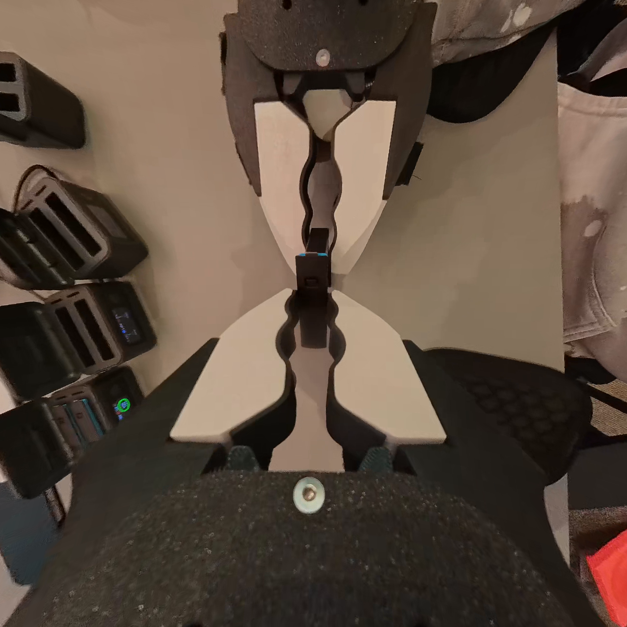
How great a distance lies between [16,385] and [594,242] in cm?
49.9

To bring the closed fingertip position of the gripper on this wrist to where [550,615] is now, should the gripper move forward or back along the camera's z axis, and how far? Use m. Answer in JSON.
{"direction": "back", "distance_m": 0.106}

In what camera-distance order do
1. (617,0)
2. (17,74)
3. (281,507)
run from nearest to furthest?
(281,507)
(17,74)
(617,0)

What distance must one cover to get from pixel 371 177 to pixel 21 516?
548mm

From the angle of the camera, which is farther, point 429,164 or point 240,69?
point 429,164

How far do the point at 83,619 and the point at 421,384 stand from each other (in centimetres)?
7.8

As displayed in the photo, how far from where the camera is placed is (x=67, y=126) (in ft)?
0.74

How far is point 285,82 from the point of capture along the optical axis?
12.0cm

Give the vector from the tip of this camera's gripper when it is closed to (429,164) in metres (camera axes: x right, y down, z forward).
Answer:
(0.104, -0.122, 0.089)

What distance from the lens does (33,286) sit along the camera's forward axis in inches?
7.44

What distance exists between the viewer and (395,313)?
0.26 meters

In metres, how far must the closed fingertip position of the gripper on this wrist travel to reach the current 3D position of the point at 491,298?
0.20

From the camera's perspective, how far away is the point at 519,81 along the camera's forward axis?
210mm

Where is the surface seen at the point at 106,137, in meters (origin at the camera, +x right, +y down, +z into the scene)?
(-0.192, -0.163, 0.244)

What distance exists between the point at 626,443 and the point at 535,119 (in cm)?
39.3

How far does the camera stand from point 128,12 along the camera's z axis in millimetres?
225

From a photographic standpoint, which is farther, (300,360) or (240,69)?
(300,360)

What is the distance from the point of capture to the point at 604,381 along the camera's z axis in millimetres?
308

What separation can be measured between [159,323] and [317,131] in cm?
23.3

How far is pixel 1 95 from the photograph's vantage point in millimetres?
201

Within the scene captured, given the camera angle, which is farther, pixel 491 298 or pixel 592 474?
pixel 592 474

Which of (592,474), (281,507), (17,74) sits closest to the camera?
(281,507)

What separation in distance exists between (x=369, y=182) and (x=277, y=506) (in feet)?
0.44

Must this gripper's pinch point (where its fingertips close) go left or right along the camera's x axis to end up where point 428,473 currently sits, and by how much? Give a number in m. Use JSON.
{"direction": "right", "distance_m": 0.026}

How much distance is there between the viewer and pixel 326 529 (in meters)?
0.04

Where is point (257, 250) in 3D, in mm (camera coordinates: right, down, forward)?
(-54, -61, 256)

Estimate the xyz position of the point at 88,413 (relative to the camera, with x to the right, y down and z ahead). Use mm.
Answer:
(-201, 90, 235)
